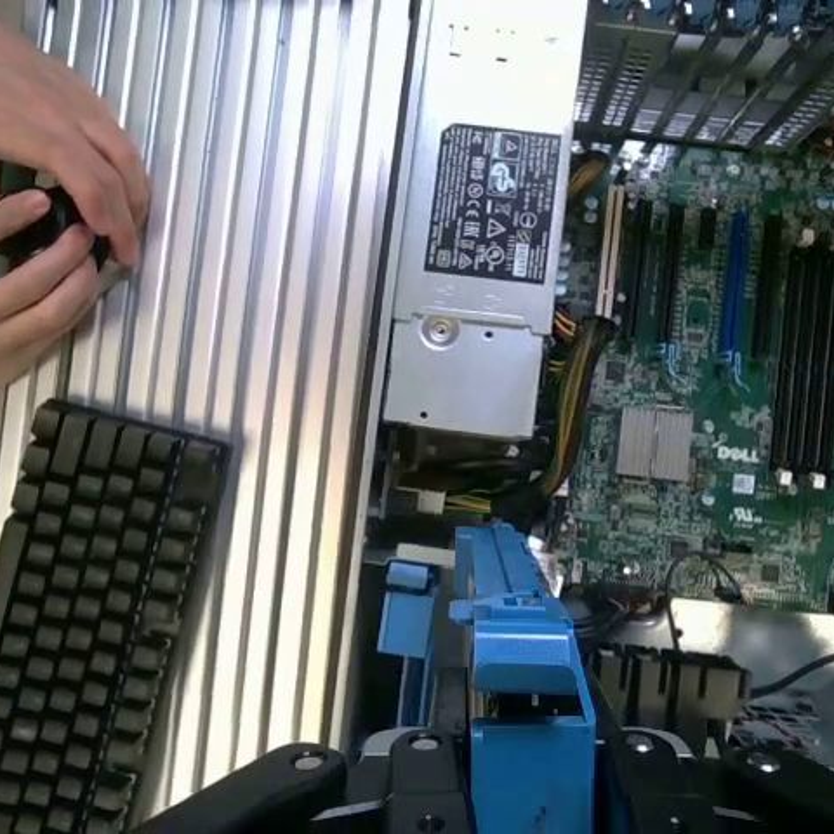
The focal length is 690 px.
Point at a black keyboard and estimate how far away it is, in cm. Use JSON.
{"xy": [117, 496], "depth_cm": 41.2}
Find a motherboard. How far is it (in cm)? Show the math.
Pixel: (800, 421)
Opposite edges: (787, 155), (787, 607)
Size in pixels = 607 − 155 = 452 px
Actual size ≈ 28.2 cm
Depth = focal length × actual size / size in pixels = 690 × 28.2 / 452 = 43.0 cm
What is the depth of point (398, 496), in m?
0.305
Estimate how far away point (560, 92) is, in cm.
28.4
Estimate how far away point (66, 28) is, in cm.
45.8
